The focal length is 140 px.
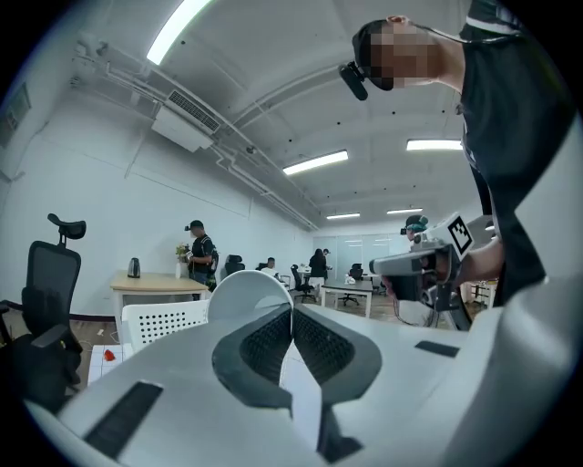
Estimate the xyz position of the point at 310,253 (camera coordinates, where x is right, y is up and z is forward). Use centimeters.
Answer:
(95.1, -80.4, 648.6)

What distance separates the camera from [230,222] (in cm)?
289.6

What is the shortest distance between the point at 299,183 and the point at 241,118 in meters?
2.721

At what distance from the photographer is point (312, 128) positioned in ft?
7.657

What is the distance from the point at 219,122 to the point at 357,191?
4587mm

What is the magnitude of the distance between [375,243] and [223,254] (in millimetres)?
5310

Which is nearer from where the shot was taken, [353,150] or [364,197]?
[353,150]

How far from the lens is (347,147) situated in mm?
2742

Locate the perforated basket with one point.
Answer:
[165,322]

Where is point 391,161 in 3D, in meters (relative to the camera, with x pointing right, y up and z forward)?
(2.669, 1.968, 2.907)

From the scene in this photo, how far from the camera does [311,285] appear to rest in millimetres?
4115

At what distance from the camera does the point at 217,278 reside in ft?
8.322

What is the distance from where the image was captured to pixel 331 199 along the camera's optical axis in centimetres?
532.1

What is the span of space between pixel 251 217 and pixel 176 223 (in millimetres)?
1838

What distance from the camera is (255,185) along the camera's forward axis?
3.005 m

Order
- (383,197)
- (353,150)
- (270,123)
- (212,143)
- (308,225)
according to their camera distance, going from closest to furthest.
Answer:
1. (212,143)
2. (270,123)
3. (353,150)
4. (383,197)
5. (308,225)

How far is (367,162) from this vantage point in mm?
3131

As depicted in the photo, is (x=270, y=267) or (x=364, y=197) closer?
(x=270, y=267)
